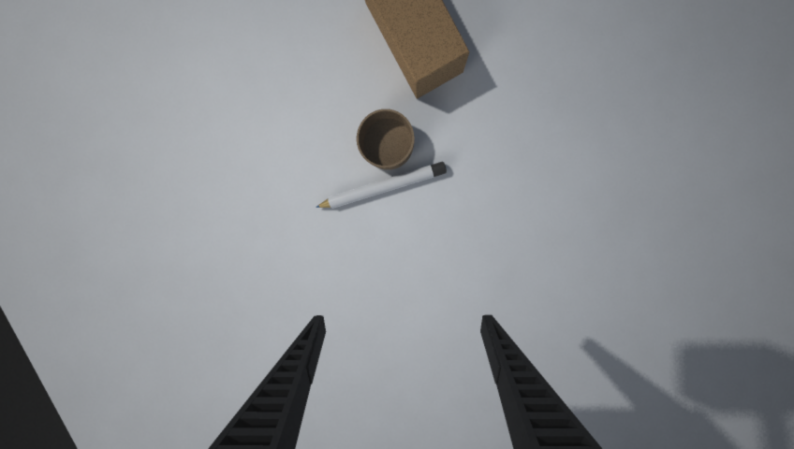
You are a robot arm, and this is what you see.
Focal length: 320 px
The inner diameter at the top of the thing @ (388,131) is 41 millimeters.
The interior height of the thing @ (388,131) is 19 millimeters.
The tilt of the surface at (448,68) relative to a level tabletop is 89 degrees.
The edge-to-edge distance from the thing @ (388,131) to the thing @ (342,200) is 6 millimeters.
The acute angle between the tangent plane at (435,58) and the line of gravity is 90 degrees.
